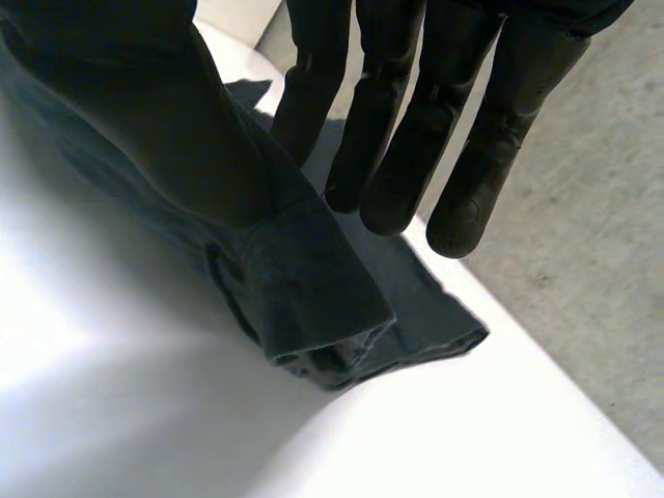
Estimate how far from the lens the surface at column 623, row 384 is.
(1) 91.8 cm (2) 148.7 cm (3) 56.7 cm
Answer: (3)
I'm wondering how far the surface at column 584, row 226 is from the surface at column 604, row 168.
(1) 14.3 cm (2) 8.6 cm
Answer: (2)
What distance is the surface at column 584, row 226 from the camera at?
(1) 116.3 cm (2) 30.1 cm (3) 59.1 cm
Answer: (3)
The surface at column 528, row 323 to the surface at column 623, row 384, how far?
(1) 14.2 cm (2) 29.5 cm
Answer: (1)
